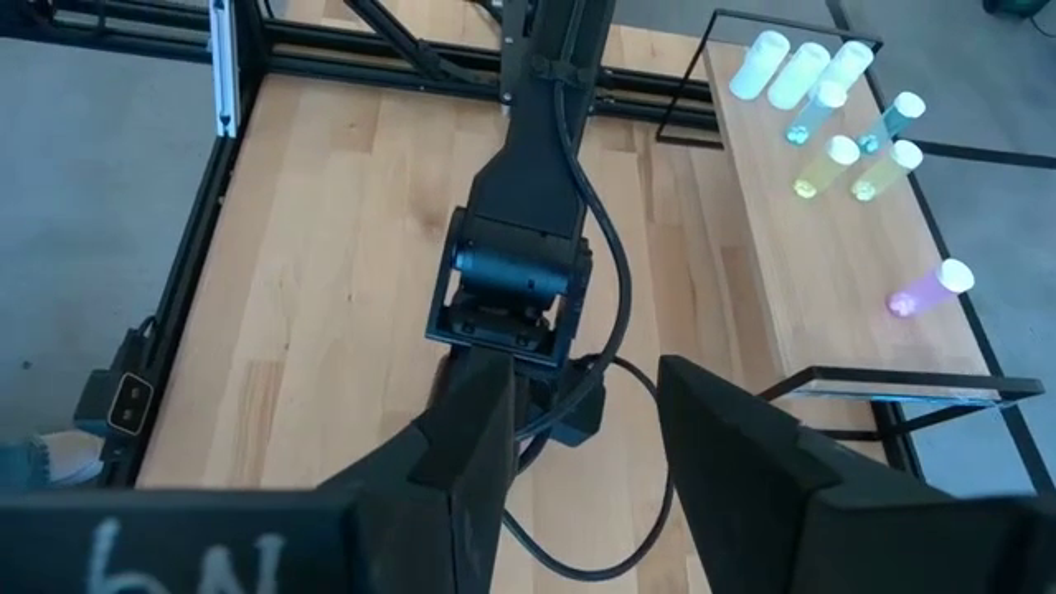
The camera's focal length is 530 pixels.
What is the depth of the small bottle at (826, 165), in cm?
44.6
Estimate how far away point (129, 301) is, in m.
1.310
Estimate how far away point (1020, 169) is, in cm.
223.8
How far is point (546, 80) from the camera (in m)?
0.284
